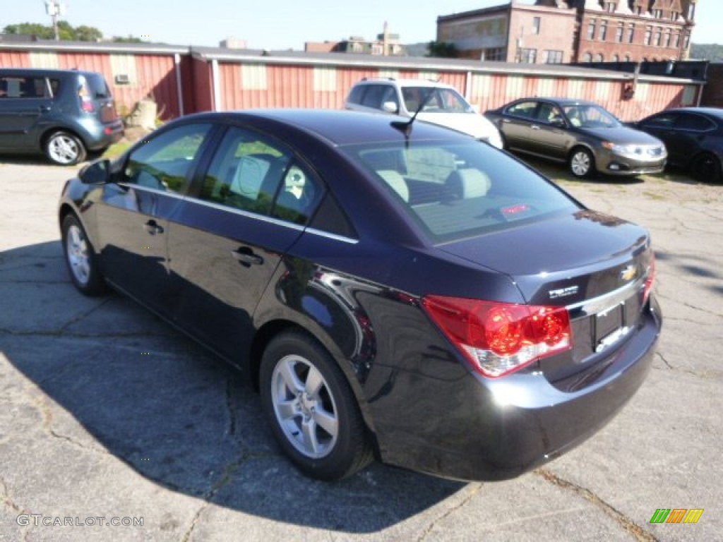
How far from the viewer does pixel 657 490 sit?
2.55 meters

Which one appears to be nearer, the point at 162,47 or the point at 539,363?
the point at 539,363

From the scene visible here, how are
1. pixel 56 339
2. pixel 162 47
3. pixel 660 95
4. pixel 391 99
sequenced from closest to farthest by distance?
pixel 56 339, pixel 391 99, pixel 162 47, pixel 660 95

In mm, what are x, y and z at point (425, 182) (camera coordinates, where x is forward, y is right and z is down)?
(2656, 297, -411)

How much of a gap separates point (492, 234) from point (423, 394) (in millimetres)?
737

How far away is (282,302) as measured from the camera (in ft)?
8.11

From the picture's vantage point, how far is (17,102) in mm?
10828

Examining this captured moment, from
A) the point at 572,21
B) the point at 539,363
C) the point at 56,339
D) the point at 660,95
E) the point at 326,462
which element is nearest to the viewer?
the point at 539,363

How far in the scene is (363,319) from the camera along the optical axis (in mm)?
2156

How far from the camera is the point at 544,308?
6.48ft

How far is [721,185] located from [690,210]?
3614mm

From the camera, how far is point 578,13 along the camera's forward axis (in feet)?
253

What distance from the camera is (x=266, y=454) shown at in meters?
2.74

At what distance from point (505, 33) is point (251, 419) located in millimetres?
79250

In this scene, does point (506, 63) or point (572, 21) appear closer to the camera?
point (506, 63)

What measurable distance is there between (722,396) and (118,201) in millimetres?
3943

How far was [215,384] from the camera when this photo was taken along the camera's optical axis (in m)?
3.35

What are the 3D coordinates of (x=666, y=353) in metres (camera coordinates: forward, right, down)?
(3.89, 2.08, 0.56)

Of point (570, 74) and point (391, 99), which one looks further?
point (570, 74)

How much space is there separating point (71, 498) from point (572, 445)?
6.73 ft

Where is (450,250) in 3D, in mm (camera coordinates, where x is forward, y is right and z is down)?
(2135, 333, -75)

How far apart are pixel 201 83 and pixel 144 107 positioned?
198 centimetres

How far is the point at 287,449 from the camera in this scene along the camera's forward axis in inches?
104
